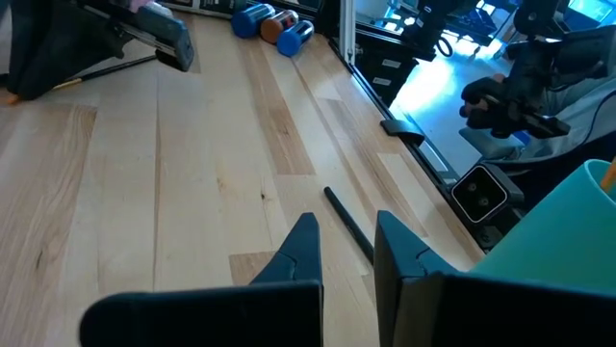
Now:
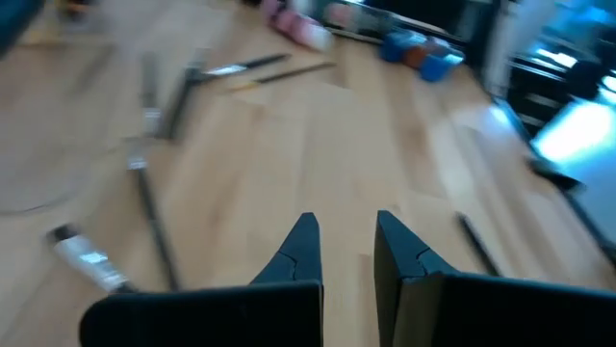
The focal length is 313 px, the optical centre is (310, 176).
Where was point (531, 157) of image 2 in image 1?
[384, 119]
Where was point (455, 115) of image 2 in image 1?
[316, 88]
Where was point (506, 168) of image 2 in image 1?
[364, 133]
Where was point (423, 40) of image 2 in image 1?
[275, 12]
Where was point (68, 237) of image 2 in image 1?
out of view
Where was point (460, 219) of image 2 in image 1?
[327, 192]
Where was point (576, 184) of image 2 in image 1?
[421, 138]
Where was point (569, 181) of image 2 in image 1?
[416, 137]
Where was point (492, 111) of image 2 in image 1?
[348, 79]
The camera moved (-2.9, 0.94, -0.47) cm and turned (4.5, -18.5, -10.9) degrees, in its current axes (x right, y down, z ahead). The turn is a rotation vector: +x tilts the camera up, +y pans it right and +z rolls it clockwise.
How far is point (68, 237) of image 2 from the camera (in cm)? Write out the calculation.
Match in image 1: out of view, so can't triangulate
Depth ≈ 16.8 cm
